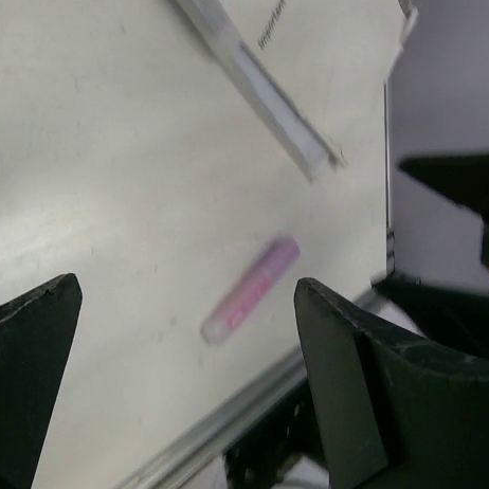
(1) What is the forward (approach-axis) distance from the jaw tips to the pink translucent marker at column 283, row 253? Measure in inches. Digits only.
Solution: 5.6
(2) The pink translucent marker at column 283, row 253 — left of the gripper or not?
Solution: Nope.
